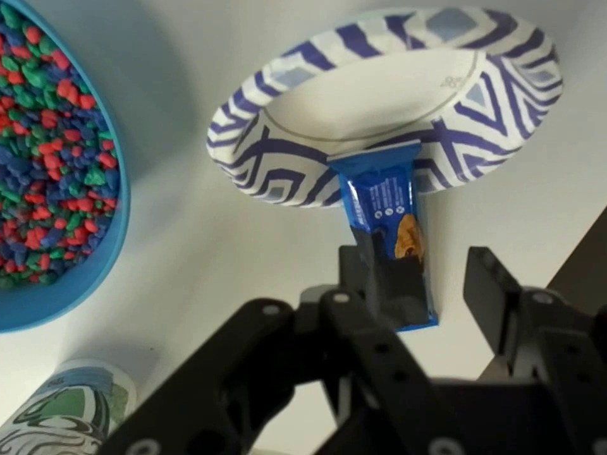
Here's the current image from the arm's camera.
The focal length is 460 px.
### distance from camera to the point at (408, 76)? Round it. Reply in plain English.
23 cm from the camera.

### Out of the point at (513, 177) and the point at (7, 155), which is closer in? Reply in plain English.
That's the point at (7, 155).

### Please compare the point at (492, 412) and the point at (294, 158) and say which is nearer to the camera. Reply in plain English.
The nearer one is the point at (492, 412).

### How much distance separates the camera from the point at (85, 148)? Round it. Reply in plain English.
22 cm from the camera.

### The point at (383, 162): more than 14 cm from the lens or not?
yes

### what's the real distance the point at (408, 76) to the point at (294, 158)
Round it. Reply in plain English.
7 cm or so.

